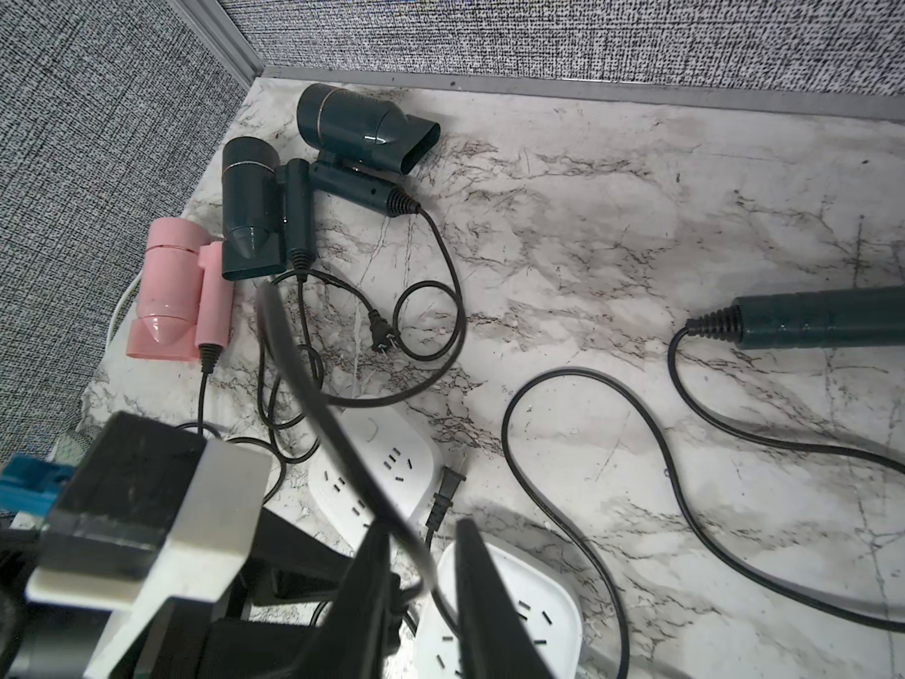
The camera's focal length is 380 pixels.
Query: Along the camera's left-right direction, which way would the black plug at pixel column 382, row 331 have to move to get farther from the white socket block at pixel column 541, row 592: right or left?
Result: left
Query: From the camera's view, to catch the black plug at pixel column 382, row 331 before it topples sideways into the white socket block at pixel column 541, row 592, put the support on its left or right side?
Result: right
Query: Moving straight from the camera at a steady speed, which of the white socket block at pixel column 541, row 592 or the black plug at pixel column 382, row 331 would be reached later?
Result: the black plug
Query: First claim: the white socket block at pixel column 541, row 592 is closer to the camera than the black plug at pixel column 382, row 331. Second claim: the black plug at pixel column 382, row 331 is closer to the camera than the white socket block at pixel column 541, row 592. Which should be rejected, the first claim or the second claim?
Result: the second claim
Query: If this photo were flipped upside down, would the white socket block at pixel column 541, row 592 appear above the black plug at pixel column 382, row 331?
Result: yes
